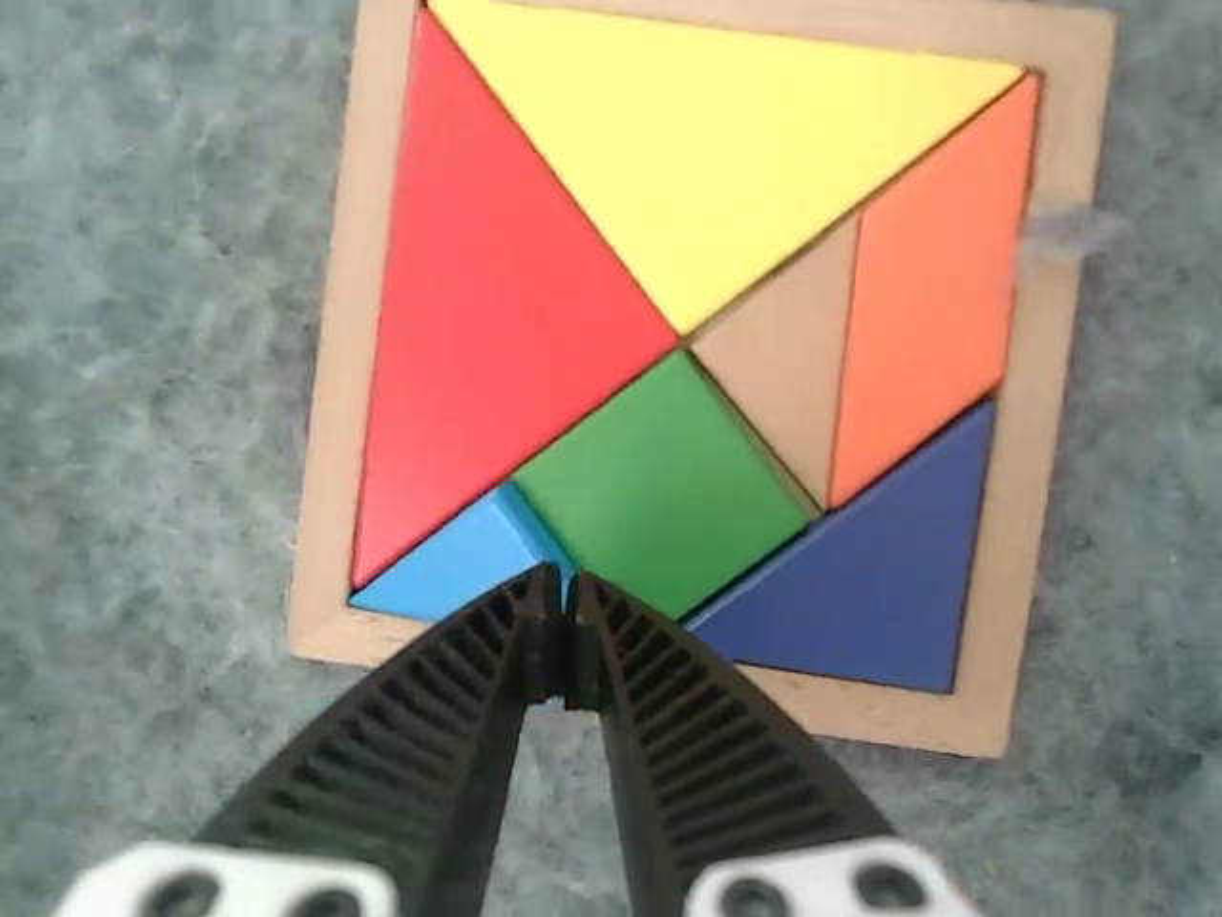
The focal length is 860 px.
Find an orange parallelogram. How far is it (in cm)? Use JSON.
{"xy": [936, 308], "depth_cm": 14.9}
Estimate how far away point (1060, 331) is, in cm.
14.8
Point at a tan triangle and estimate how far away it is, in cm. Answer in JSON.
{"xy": [783, 365], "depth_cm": 15.1}
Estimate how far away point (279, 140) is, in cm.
15.8
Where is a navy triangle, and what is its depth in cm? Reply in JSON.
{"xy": [869, 575], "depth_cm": 15.1}
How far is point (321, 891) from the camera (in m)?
0.071
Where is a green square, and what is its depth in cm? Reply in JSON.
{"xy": [659, 480], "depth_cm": 15.2}
